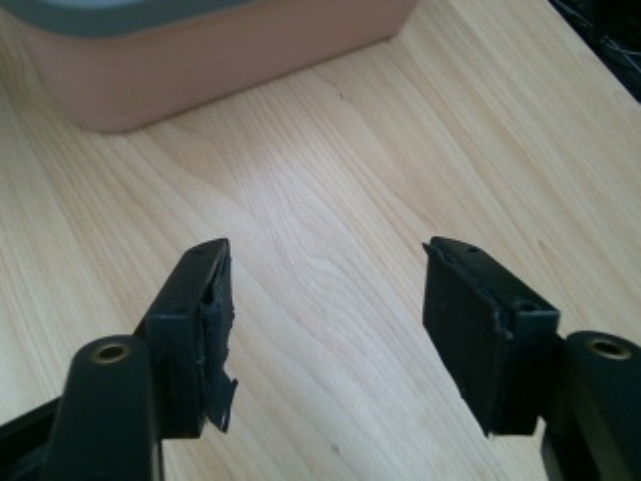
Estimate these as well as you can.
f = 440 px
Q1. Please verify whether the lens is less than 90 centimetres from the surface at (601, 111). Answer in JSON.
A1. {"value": true}

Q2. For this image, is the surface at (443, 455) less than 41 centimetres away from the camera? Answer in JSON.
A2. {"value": true}

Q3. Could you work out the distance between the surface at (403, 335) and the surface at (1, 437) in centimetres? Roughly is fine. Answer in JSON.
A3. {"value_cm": 20}

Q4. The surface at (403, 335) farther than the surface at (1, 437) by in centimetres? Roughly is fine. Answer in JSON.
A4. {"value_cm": 18}

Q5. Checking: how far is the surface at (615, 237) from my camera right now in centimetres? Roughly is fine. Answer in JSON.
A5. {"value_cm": 31}

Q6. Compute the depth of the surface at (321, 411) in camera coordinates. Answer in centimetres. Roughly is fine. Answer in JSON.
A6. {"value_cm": 21}

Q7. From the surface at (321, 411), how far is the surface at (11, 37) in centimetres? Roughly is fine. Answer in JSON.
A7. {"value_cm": 26}

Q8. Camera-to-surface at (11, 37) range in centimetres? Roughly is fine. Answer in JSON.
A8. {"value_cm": 23}

